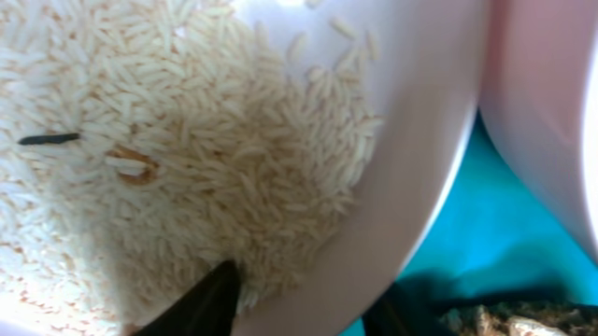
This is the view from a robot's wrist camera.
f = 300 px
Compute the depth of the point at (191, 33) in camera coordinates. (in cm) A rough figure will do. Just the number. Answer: 7
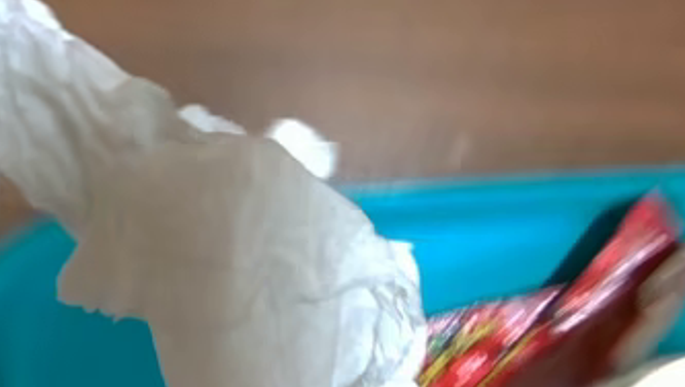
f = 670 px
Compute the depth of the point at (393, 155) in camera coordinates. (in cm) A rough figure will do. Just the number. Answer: 25
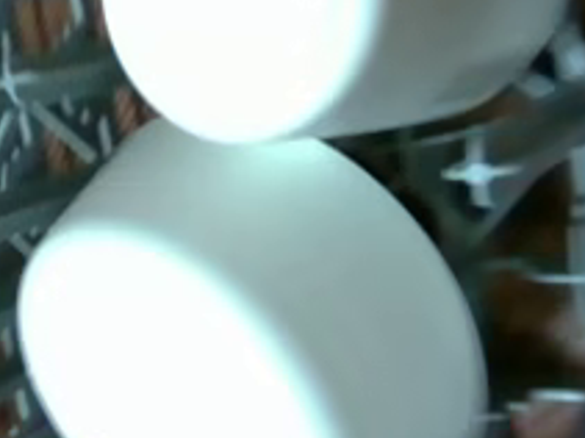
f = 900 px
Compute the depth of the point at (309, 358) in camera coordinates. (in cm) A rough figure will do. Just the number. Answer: 19
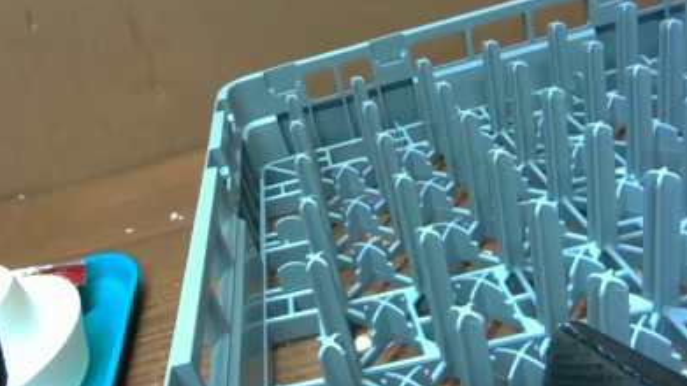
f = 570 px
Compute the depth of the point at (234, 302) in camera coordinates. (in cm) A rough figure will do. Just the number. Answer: 31
